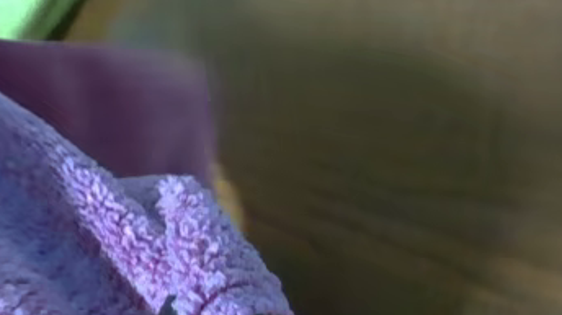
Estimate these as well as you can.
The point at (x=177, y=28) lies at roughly 45cm from the camera.
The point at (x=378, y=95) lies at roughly 35cm from the camera.
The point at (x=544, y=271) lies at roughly 29cm from the camera.
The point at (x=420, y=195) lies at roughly 32cm from the camera.
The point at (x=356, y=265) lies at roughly 32cm from the camera.
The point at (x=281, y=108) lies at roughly 38cm from the camera.
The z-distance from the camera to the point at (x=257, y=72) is 40cm.
